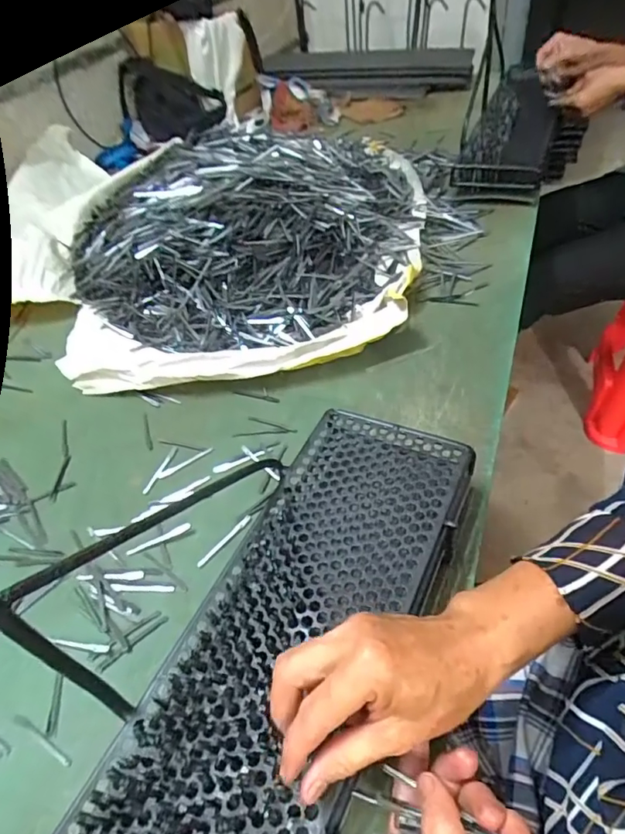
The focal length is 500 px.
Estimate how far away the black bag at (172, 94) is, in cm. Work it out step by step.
Edge pixels: (118, 68), (225, 117)
True size ≈ 30.6 cm
Size in pixels = √((225 − 118)² + (117 − 68)²) = 118 px
Distance from the camera = focal length × true size / size in pixels = 500 × 30.6 / 118 = 129.7 cm
